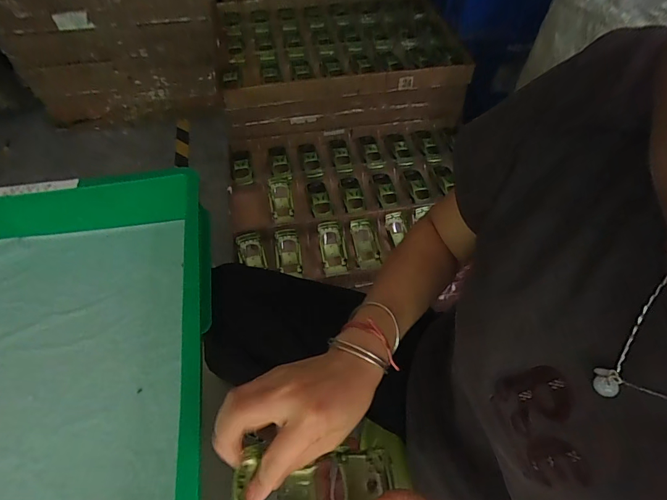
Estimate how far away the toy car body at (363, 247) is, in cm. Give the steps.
Edges: (360, 219), (371, 269)
Physical size ≈ 11.4 cm
Apparent size = √((371 − 360)² + (269 − 219)²) = 51 px
Focal length ≈ 380 px
Distance from the camera = focal length × physical size / apparent size = 380 × 11.4 / 51 = 84.9 cm
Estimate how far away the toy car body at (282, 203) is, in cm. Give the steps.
Edges: (278, 178), (282, 222)
Physical size ≈ 10.7 cm
Apparent size = √((282 − 278)² + (222 − 178)²) = 44 px
Distance from the camera = focal length × physical size / apparent size = 380 × 10.7 / 44 = 92.4 cm
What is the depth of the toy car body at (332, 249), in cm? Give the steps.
Edges: (328, 221), (336, 275)
Physical size ≈ 11.9 cm
Apparent size = √((336 − 328)² + (275 − 221)²) = 55 px
Distance from the camera = focal length × physical size / apparent size = 380 × 11.9 / 55 = 82.2 cm
